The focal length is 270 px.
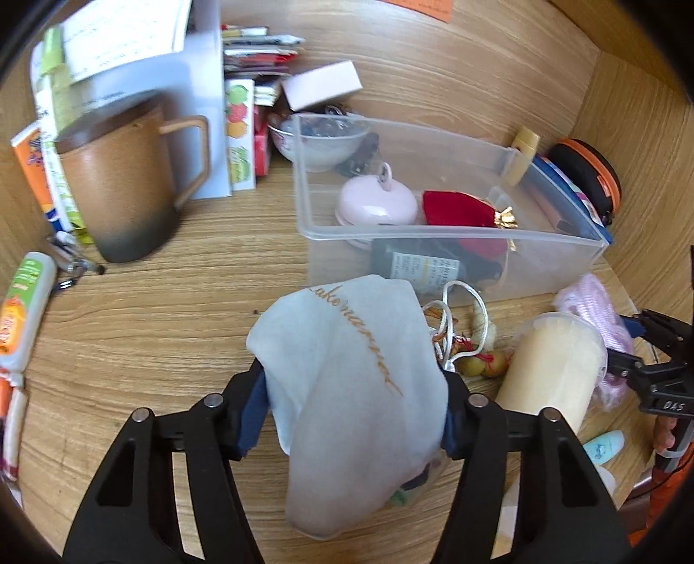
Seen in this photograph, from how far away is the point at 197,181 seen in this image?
171mm

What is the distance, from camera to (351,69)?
195 millimetres

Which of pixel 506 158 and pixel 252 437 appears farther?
pixel 506 158

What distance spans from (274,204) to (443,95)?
10.78 inches

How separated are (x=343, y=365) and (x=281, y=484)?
75 millimetres

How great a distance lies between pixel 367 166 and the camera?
247 millimetres

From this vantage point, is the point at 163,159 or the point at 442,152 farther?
the point at 442,152

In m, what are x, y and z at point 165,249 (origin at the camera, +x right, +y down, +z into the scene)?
(-0.141, -0.024, 0.172)

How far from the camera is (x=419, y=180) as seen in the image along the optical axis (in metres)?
0.27

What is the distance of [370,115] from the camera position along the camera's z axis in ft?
0.97

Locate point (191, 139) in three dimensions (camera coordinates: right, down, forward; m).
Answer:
(-0.119, -0.107, 0.158)

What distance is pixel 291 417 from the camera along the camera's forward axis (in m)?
0.09

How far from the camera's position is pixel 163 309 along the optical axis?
141mm

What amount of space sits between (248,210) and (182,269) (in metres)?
0.08

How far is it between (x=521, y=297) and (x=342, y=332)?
186 mm

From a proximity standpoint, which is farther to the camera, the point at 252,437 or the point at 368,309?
the point at 368,309

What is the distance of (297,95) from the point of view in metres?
0.20

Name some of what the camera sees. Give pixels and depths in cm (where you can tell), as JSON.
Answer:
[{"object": "brown mug", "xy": [121, 182]}, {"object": "red velvet pouch", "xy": [459, 208], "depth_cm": 21.8}, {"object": "pink round case", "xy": [372, 203], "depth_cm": 17.3}, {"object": "clear plastic bin", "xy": [433, 247]}, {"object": "white cloth pouch", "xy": [347, 390], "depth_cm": 7.6}, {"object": "bowl", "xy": [321, 143], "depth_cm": 21.8}]
